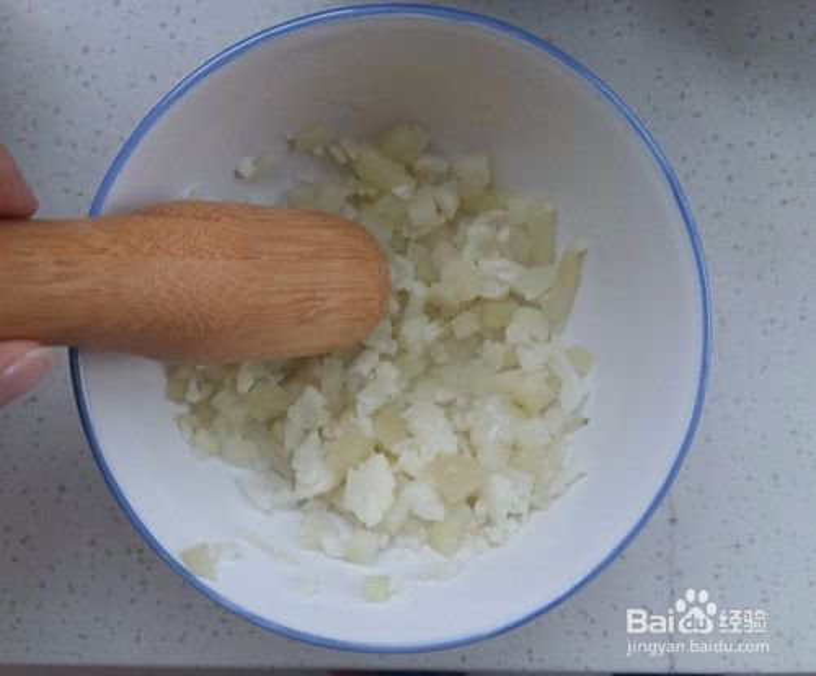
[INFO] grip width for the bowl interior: 0.12 metres.
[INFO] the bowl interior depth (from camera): 0.35 metres.
